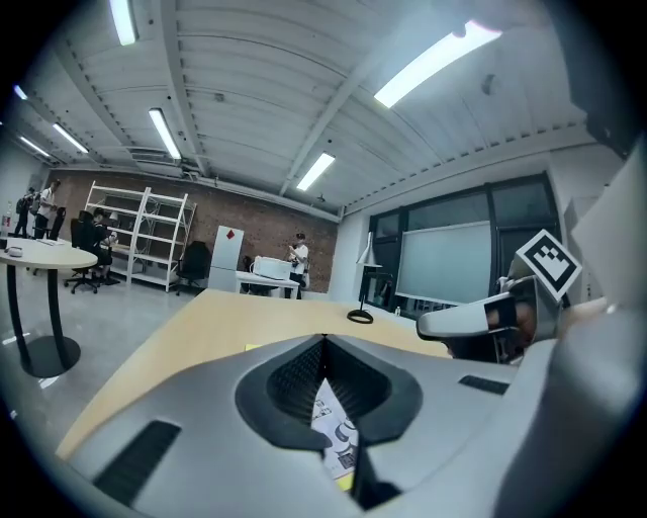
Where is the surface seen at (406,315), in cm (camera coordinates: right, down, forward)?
(158.3, 104.6, 255.2)

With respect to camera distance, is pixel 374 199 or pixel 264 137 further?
pixel 374 199

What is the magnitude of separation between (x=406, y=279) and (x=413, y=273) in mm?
182

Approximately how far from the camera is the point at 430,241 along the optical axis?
234.1 cm

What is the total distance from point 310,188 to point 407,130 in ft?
8.15

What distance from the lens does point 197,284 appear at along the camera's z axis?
2806 mm

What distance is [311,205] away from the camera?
405.4 centimetres

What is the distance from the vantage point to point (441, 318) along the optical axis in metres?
0.13

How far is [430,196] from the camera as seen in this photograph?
2.35m

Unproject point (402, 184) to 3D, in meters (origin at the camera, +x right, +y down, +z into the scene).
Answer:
(1.520, -1.413, 2.519)

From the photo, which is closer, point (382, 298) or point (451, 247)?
point (451, 247)

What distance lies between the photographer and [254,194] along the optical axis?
3.31m

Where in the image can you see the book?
[335,437]

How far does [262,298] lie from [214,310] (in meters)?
0.35

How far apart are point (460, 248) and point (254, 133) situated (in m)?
3.66

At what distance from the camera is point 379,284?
3.31 meters

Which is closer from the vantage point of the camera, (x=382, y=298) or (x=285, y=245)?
(x=382, y=298)

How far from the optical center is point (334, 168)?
261.6cm
